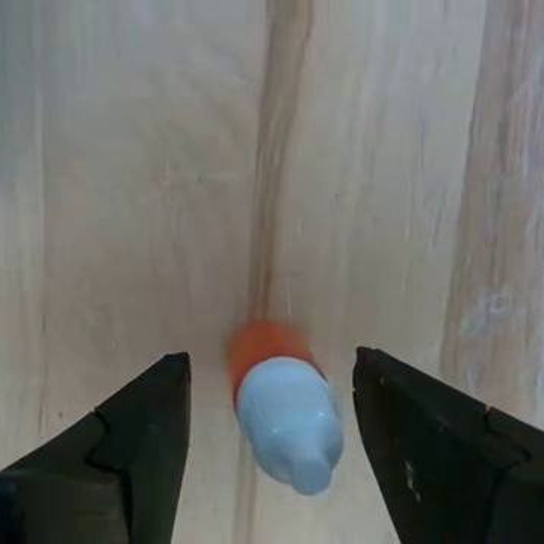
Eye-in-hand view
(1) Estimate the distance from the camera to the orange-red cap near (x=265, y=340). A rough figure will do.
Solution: 0.11 meters
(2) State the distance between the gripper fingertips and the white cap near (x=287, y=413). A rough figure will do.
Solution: 0.02 meters
